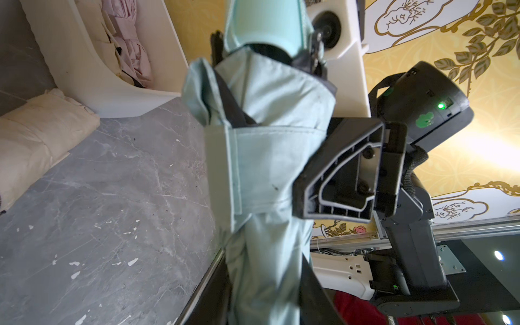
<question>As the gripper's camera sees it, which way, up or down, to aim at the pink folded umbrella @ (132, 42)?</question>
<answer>up</answer>
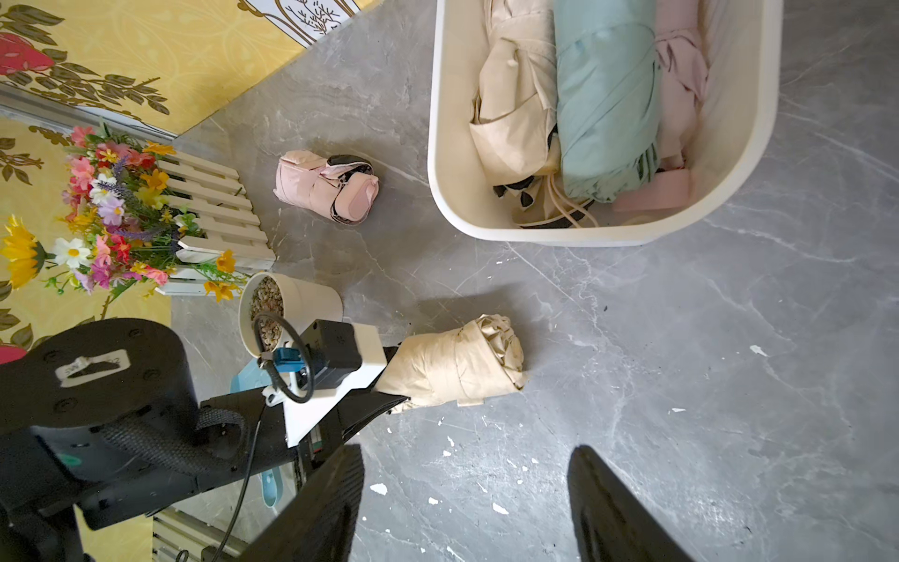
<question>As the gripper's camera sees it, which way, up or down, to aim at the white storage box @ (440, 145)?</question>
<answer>up</answer>
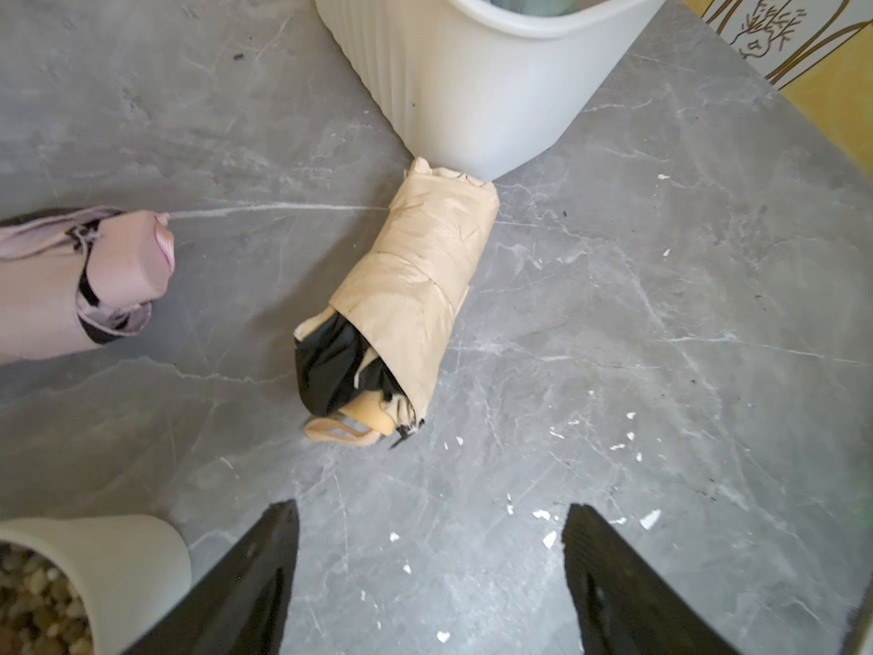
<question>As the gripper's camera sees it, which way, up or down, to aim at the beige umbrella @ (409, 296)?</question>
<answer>up</answer>
